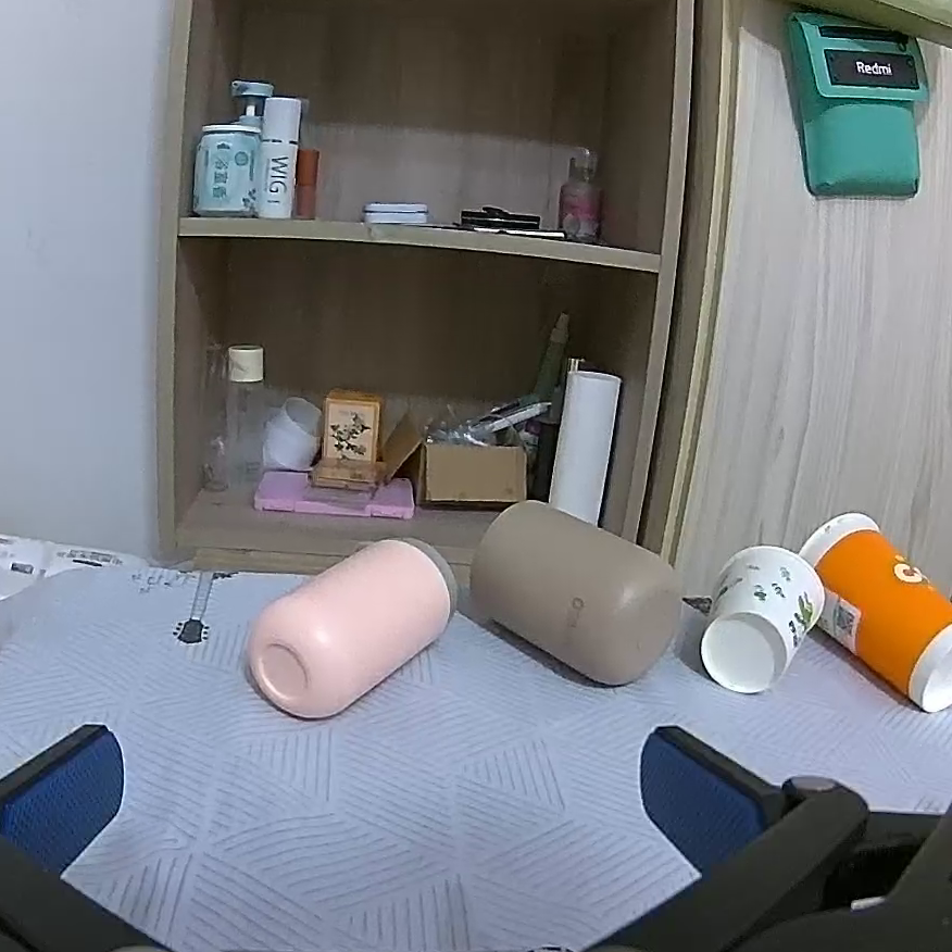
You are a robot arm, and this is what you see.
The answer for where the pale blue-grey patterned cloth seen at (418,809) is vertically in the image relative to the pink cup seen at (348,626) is down.
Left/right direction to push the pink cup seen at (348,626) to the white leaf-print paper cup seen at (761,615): right.
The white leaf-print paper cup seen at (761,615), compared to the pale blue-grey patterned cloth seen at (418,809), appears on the right side in the image.
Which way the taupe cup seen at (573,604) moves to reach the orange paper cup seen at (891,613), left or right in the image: right.
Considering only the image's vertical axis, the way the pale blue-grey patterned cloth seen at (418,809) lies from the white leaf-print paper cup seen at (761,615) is down.
